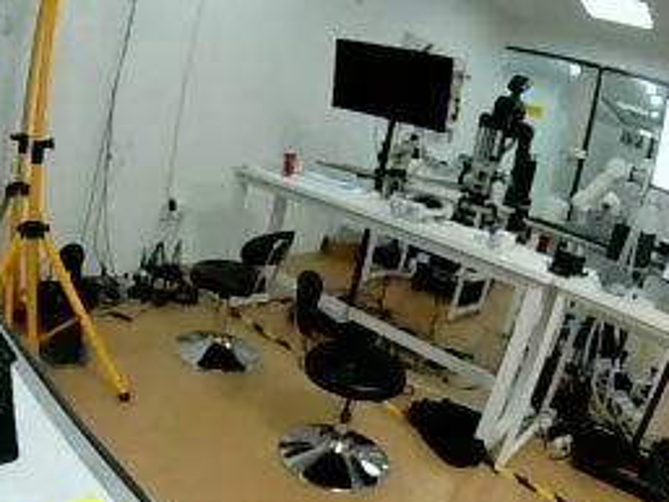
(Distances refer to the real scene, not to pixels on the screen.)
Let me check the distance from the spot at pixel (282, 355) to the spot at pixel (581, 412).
~1.44 metres.
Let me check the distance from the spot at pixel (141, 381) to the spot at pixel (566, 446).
~1.75 metres.
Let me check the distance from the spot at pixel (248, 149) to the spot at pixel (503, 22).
~3.74 metres.
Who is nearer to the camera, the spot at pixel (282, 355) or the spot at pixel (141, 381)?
The spot at pixel (141, 381).
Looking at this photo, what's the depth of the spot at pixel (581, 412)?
~2.32 metres.
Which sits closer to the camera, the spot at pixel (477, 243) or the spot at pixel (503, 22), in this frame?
The spot at pixel (477, 243).
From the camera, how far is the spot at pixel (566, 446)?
~2.06 metres.
